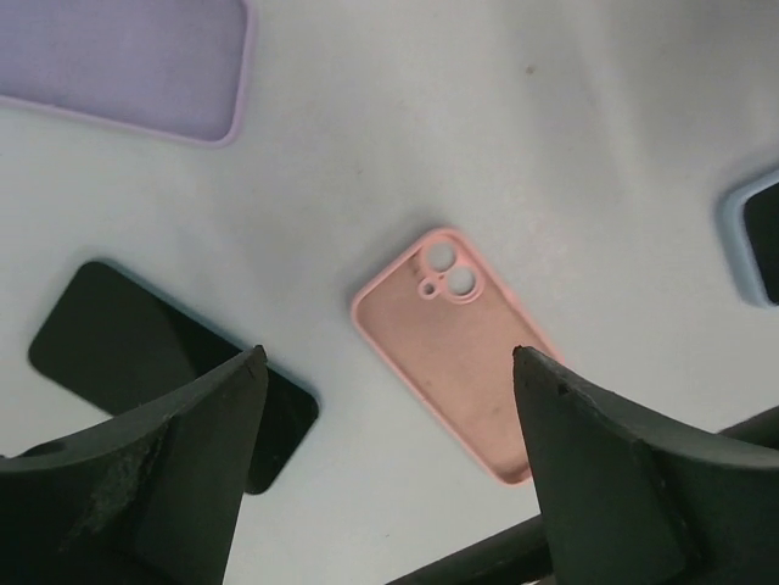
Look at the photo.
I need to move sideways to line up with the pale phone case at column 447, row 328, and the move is 1.3 inches to the right.
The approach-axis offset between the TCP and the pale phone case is 2.9 inches.
